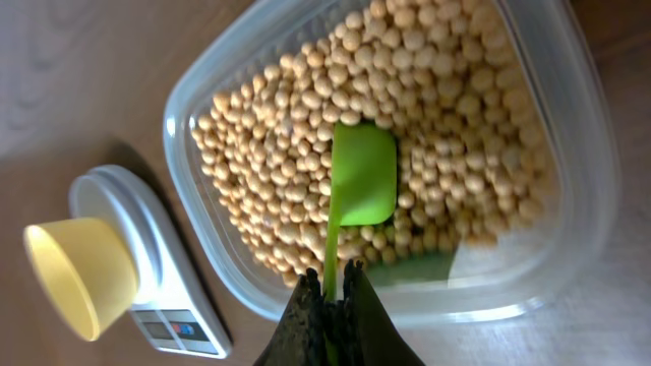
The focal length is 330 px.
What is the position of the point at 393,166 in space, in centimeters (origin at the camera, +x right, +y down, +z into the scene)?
(2.5, -0.5, 11.7)

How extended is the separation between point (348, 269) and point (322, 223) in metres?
0.06

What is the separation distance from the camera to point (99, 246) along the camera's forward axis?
11.33 inches

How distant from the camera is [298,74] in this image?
13.2 centimetres

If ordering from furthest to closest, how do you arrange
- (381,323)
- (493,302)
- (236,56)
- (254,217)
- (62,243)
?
(62,243), (254,217), (236,56), (493,302), (381,323)

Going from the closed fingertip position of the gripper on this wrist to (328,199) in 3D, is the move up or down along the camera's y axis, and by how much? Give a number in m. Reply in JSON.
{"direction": "up", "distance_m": 0.027}

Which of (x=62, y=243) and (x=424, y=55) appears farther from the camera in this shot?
(x=62, y=243)

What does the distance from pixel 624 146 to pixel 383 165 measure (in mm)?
94

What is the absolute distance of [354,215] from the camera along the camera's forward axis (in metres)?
0.11

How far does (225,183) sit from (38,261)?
0.988 feet

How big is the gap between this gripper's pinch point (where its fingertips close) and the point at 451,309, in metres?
0.04

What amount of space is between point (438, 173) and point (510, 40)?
4.5cm

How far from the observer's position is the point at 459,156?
108mm

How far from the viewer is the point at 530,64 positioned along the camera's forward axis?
3.60 inches

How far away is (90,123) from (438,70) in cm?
38.6

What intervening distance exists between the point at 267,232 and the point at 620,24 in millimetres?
161

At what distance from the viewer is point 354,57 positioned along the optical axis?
11.9 cm

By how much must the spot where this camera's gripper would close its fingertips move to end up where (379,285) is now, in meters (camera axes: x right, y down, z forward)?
(0.022, 0.005, 0.030)

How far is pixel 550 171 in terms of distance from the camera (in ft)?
0.31

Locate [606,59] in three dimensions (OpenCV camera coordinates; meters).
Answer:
(0.104, -0.045, 0.120)

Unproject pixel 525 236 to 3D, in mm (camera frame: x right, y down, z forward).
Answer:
(62, 17, 100)

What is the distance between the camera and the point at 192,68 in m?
0.13

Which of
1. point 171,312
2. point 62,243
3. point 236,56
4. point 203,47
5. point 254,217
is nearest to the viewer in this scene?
point 236,56

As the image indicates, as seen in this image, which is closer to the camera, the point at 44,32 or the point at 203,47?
the point at 203,47

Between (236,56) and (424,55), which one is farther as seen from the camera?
(236,56)

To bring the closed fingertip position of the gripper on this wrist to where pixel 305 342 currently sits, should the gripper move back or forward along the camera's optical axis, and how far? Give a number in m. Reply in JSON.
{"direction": "back", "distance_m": 0.033}

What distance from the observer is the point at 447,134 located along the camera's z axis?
110mm
